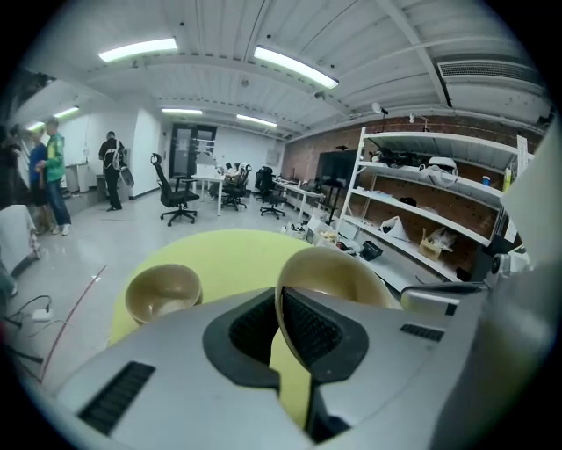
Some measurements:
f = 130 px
What is the distance between the camera and the spot at pixel (259, 125)?
4.60 metres.
Find the distance between the spot at pixel (337, 105) and the camera.
2.37 metres.
Depth-wise, which is further back, the spot at pixel (172, 163) or the spot at pixel (222, 104)?
The spot at pixel (172, 163).
